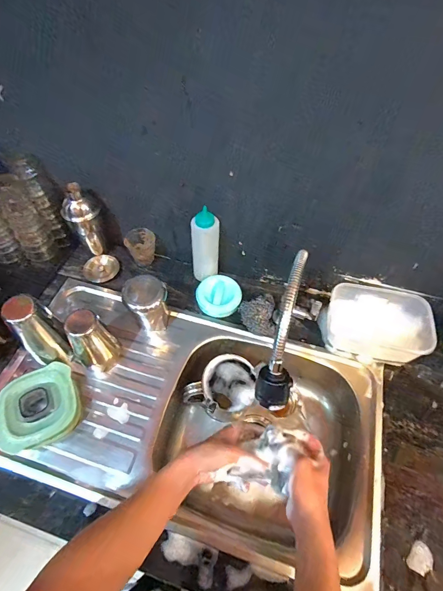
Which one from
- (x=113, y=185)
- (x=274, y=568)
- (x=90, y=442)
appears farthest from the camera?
(x=113, y=185)

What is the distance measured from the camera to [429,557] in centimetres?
51.3

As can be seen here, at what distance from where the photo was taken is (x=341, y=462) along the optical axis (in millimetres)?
661

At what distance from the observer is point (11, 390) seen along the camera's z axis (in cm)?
60.2

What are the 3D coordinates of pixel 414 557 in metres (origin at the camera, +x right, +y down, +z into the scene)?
(0.304, 0.411, 0.515)

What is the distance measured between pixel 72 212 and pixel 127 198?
0.415ft

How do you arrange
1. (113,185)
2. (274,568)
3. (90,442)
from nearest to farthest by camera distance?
(274,568), (90,442), (113,185)

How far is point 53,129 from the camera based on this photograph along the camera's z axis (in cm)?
68.4

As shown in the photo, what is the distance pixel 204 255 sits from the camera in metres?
0.74

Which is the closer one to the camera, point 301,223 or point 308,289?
point 301,223

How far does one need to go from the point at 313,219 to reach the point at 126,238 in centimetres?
44.2

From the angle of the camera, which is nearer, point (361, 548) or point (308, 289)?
point (361, 548)

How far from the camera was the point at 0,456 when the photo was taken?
1.871 feet

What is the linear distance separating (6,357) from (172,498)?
18.63 inches

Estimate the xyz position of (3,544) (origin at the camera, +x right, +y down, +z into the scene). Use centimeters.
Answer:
(-82.9, 94.7, 122.8)

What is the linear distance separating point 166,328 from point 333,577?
0.51 metres

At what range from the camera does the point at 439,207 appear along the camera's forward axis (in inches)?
22.12

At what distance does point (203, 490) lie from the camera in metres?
0.65

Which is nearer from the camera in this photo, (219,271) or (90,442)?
(90,442)

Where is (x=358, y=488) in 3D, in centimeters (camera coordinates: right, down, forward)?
(24.2, 34.1, 57.9)

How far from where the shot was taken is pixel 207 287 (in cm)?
76.6

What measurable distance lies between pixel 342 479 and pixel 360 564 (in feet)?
0.47
